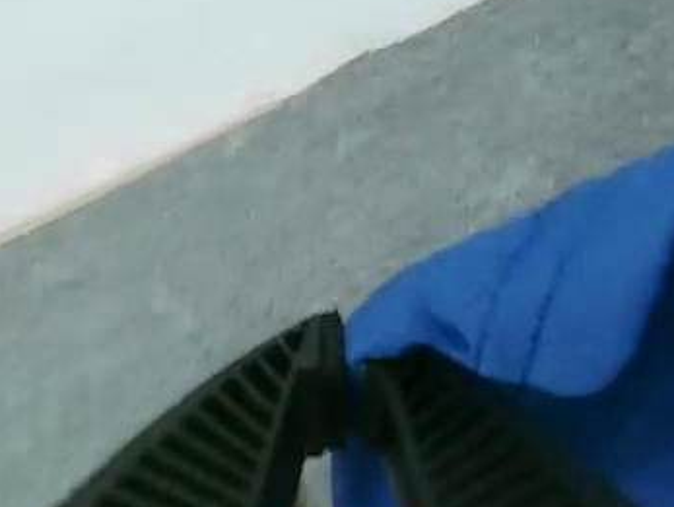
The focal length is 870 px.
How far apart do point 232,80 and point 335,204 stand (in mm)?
108

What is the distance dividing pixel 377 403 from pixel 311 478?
224 mm

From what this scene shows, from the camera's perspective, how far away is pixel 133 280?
0.46 metres

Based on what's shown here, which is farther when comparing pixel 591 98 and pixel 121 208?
pixel 121 208

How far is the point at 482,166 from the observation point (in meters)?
0.37

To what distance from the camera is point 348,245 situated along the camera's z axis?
387mm

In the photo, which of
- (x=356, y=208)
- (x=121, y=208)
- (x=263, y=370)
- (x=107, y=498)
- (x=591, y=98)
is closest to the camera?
(x=107, y=498)

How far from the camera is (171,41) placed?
449 millimetres

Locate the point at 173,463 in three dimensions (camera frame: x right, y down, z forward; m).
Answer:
(-0.018, 0.023, 0.101)

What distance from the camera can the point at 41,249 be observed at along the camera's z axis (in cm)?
51.5

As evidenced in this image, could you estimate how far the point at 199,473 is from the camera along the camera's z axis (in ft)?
0.33

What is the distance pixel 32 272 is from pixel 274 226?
0.17 metres

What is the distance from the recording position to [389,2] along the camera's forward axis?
1.419ft

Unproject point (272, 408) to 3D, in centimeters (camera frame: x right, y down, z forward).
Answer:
(-0.8, 2.0, 11.3)

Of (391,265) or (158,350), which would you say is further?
(158,350)

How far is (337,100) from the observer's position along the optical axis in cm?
44.4

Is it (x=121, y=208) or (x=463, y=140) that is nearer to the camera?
(x=463, y=140)

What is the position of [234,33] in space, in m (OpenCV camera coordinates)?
(-0.053, -0.112, 0.446)

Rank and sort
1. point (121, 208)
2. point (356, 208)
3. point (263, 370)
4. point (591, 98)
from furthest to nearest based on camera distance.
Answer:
point (121, 208) → point (356, 208) → point (591, 98) → point (263, 370)

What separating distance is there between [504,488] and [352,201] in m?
0.31

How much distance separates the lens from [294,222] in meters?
0.41

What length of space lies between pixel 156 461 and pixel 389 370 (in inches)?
1.44

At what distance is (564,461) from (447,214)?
270 millimetres
